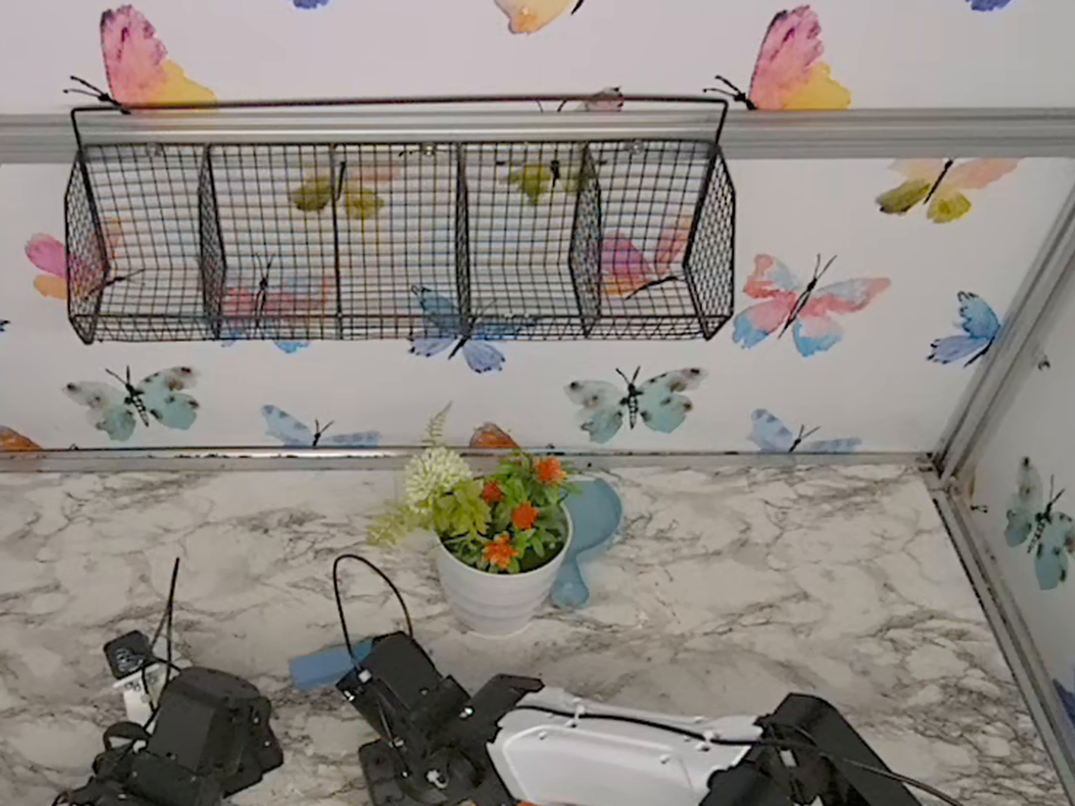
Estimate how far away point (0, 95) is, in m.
0.951
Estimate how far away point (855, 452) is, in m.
1.278
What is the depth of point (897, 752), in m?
1.009
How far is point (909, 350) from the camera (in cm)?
117.0
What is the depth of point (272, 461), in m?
1.277
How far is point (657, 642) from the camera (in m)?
1.088
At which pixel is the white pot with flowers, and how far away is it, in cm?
(503, 526), 99.1 cm
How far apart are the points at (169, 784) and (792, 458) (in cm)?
88.0
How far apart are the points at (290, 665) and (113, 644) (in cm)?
26.6
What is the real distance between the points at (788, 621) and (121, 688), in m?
0.668
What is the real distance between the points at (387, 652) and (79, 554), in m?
0.499
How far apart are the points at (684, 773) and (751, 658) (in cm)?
54.3
